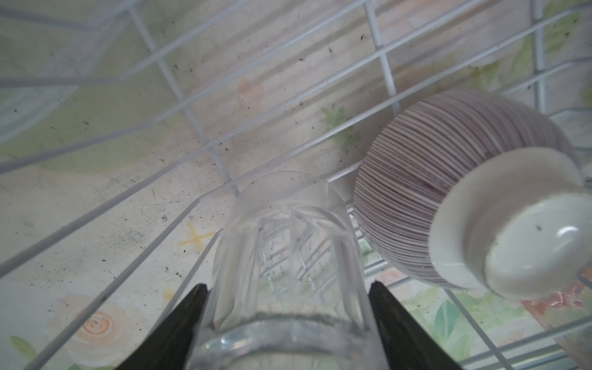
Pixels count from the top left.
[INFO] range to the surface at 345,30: 129 millimetres.
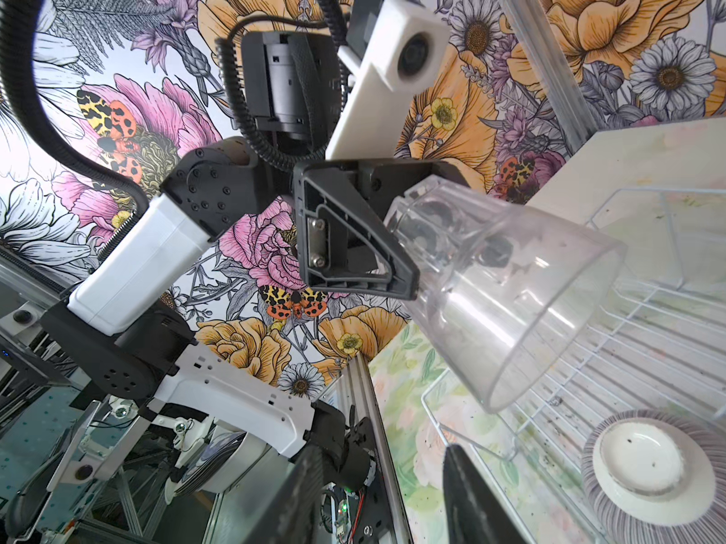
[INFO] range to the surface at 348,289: 165 millimetres.
